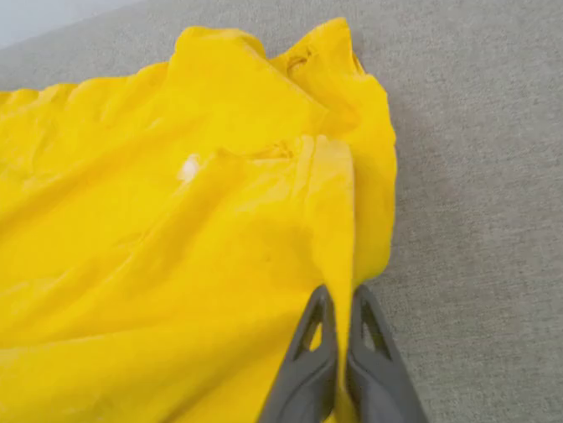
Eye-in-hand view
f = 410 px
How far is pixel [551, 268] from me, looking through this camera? 0.148 m
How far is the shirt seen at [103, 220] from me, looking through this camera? 0.220 m
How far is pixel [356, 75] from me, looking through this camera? 0.215 m
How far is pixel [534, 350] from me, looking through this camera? 0.138 m
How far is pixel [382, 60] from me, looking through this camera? 0.232 m
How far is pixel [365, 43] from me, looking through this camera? 0.244 m
